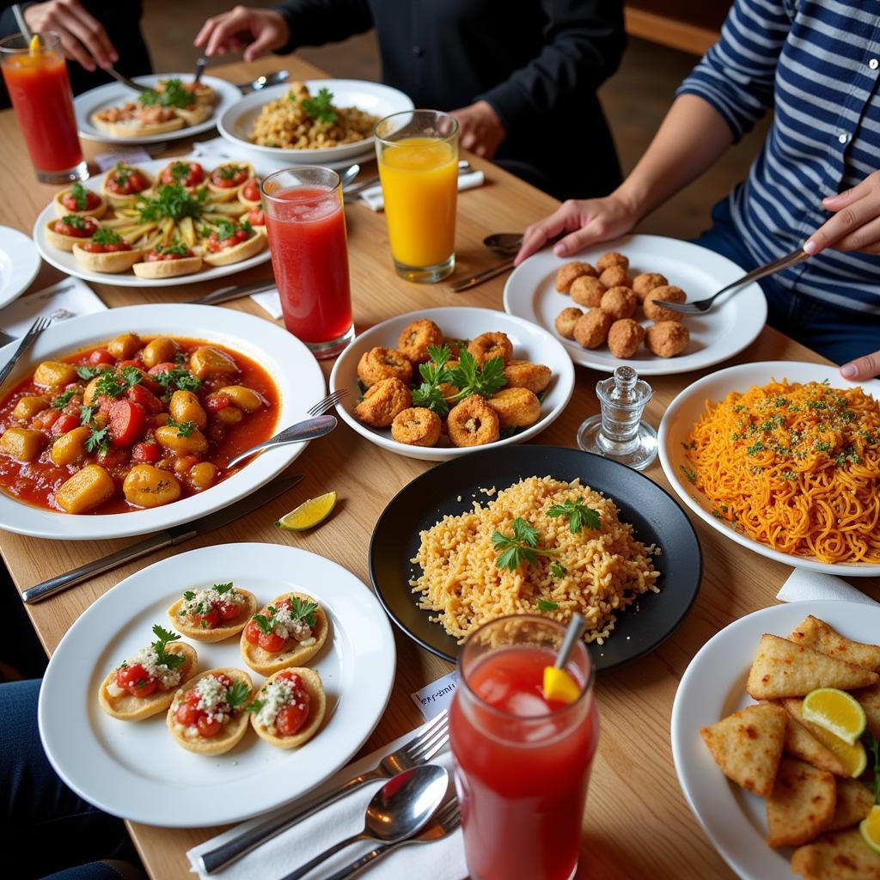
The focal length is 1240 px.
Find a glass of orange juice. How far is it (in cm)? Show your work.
Position in the image: (418, 191)
Opposite edges: (415, 110), (424, 283)
Span in the image = sqrt((424 - 415)^2 + (283 - 110)^2) = 173 px
Real span ≈ 16.4 cm
Depth = focal length * real span / span in the image = 1240 * 16.4 / 173 = 117.5 cm
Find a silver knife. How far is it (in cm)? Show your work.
Position in the image: (161, 540)
Opposite edges: (21, 597), (301, 479)
Span in the image = sqrt((301 - 21)^2 + (597 - 479)^2) = 304 px
Real span ≈ 22.8 cm
Depth = focal length * real span / span in the image = 1240 * 22.8 / 304 = 93.0 cm
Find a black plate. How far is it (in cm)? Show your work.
Position in the image: (507, 472)
Opposite edges: (375, 527), (699, 556)
Span in the image = sqrt((699 - 375)^2 + (556 - 527)^2) = 325 px
Real span ≈ 23.9 cm
Depth = focal length * real span / span in the image = 1240 * 23.9 / 325 = 91.2 cm
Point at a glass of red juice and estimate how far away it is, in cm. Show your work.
Position in the image: (310, 255)
Opposite edges: (296, 169), (326, 356)
Span in the image = sqrt((326 - 296)^2 + (356 - 169)^2) = 189 px
Real span ≈ 16.5 cm
Depth = focal length * real span / span in the image = 1240 * 16.5 / 189 = 108.3 cm
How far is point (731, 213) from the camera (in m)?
1.389
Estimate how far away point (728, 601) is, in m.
0.881
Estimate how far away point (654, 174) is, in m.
1.288
